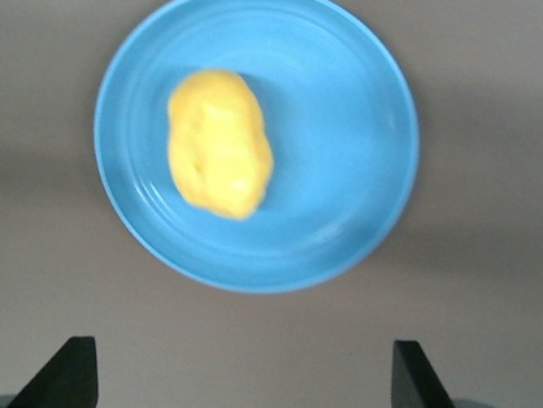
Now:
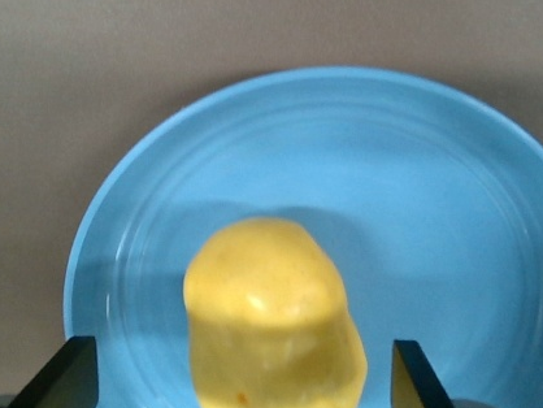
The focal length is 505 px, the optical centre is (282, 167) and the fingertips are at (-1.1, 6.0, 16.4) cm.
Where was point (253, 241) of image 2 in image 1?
[210, 76]
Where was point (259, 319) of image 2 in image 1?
[209, 115]
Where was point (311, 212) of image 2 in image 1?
[247, 75]
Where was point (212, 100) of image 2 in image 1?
out of view
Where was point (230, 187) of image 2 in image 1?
[201, 58]
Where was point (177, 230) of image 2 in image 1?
[166, 82]
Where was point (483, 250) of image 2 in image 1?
[350, 102]
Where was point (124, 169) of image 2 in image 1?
[138, 36]
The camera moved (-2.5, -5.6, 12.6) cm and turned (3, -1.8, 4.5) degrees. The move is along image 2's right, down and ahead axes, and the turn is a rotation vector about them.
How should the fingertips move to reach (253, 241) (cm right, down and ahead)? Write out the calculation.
Same point in image 1: (210, 76)
Lens distortion: small
With the camera's turn undone = (210, 76) rotated by (-3, 1.8, -4.5) degrees = (221, 109)
Disparity in y = 109 − 241 = -132 px
Pixels from centre = 109 − 167 = -58 px
Depth = (focal length × move down − pixels from centre × move ahead) / disparity = (505 × (-5.6) − (-58) × 12.6) / (-132) = (-2828 − (-730.8)) / (-132) = -2097.2 / (-132) = 15.9 cm
Right of the camera = (x − centre x) × depth / focal length = (253 − 282) × 15.9 / 505 = -0.9 cm
Down from the camera = (y − centre y) × depth / focal length = (241 − 167) × 15.9 / 505 = 2.3 cm
From the fingertips = (right, down, depth) − fingertips = (-0.9, 2.3, 15.9) − (-1.1, 6.0, 16.4) = (0.2, -3.7, -0.5) cm
Between the fingers? no
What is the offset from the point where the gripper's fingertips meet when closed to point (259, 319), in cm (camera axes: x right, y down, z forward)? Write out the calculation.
Same point in image 1: (209, 115)
Lens distortion: small
With the camera's turn undone = (209, 115) rotated by (-3, 1.8, -4.5) degrees = (223, 147)
Disparity in y = 147 − 319 = -172 px
Pixels from centre = 147 − 167 = -20 px
Depth = (focal length × move down − pixels from centre × move ahead) / disparity = (505 × (-5.6) − (-20) × 12.6) / (-172) = (-2828 − (-252)) / (-172) = -2576 / (-172) = 15.0 cm
Right of the camera = (x − centre x) × depth / focal length = (259 − 282) × 15.0 / 505 = -0.7 cm
Down from the camera = (y − centre y) × depth / focal length = (319 − 167) × 15.0 / 505 = 4.5 cm
From the fingertips = (right, down, depth) − fingertips = (-0.7, 4.5, 15.0) − (-1.1, 6.0, 16.4) = (0.4, -1.5, -1.4) cm
Between the fingers? maybe
